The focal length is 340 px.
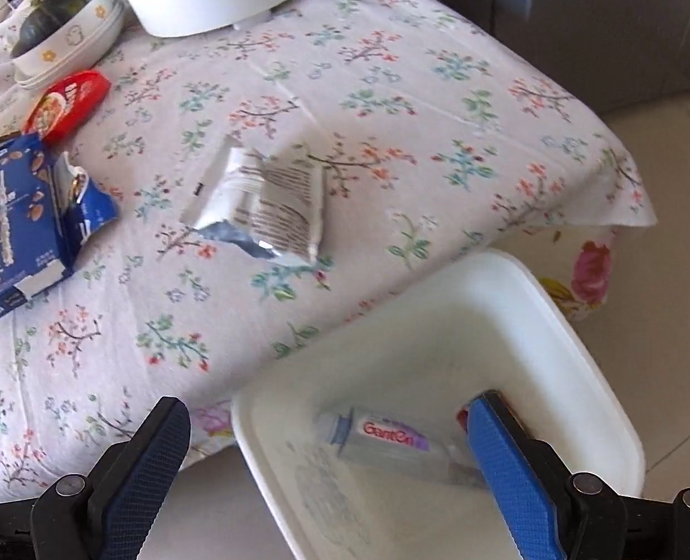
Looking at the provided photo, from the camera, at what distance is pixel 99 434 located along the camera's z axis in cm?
19.9

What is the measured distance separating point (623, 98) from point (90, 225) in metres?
0.805

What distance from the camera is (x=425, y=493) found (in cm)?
38.7

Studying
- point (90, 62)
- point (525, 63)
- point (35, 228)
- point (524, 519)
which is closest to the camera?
point (524, 519)

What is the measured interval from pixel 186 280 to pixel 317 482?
7.89 inches

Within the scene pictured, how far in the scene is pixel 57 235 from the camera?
0.245 m

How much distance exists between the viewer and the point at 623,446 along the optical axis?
199 mm

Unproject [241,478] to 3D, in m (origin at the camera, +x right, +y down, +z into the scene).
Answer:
(-0.133, 0.259, 0.463)

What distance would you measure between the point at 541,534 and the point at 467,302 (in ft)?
0.843

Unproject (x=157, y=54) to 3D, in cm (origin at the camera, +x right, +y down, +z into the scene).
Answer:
(-20.6, -25.2, 35.7)

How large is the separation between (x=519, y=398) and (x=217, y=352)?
0.263 meters

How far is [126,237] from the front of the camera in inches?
9.98

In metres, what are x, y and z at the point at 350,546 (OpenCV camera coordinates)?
(0.006, 0.216, 0.273)

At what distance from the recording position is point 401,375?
1.366ft

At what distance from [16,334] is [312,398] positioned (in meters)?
0.263

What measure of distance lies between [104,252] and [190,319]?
10.0 cm

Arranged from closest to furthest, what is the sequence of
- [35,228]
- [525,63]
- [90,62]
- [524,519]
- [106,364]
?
[524,519]
[106,364]
[35,228]
[525,63]
[90,62]

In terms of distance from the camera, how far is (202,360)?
208 millimetres

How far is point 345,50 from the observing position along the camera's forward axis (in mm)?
307

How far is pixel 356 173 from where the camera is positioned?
9.70 inches

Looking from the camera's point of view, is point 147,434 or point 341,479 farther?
point 341,479

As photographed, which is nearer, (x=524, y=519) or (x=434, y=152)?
(x=524, y=519)
